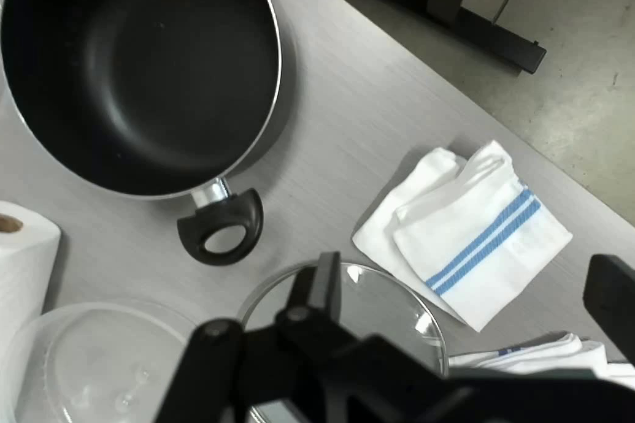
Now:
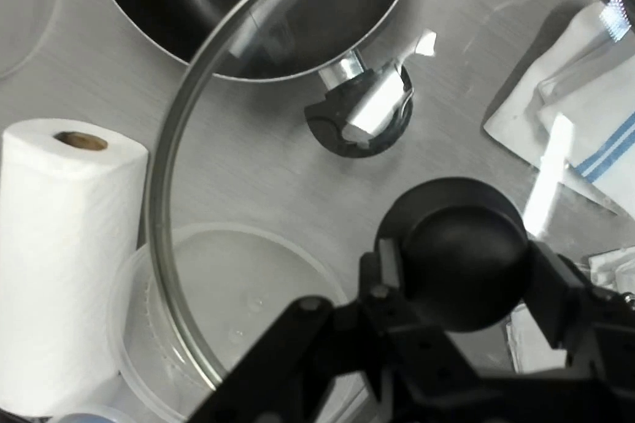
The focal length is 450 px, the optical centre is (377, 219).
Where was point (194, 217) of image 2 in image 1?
[98, 292]
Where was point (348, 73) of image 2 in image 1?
[218, 196]
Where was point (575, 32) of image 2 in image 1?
[422, 171]
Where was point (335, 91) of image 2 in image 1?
[204, 209]
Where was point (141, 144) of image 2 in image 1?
[56, 226]
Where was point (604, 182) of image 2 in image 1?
[450, 296]
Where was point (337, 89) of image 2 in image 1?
[207, 207]
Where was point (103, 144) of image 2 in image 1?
[19, 226]
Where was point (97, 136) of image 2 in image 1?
[16, 217]
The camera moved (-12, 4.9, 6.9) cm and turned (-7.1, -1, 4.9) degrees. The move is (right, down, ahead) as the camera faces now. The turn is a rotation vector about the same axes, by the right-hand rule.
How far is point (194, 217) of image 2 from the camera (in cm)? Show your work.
In image 1: (98, 292)
Lens distortion: small
With the camera's turn undone = (98, 292) rotated by (7.1, 1, -4.9) degrees = (118, 258)
Parallax in x = 118 - 194 = -76 px
Pixels from centre = 118 - 377 = -259 px
Depth = (focal length * move right - pixels from centre * move ahead) / parallax = (450 * (-12) - (-259) * 6.9) / (-76) = (-5400 - (-1787.1)) / (-76) = -3612.9 / (-76) = 47.5 cm
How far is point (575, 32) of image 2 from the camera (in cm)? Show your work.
In image 1: (422, 171)
Lens distortion: small
With the camera's turn undone = (422, 171) rotated by (7.1, 1, -4.9) degrees = (424, 109)
Parallax in x = 424 - 575 = -151 px
Pixels from centre = 424 - 377 = 47 px
Depth = (focal length * move right - pixels from centre * move ahead) / parallax = (450 * (-12) - 47 * 6.9) / (-151) = (-5400 - 324.3) / (-151) = -5724.3 / (-151) = 37.9 cm
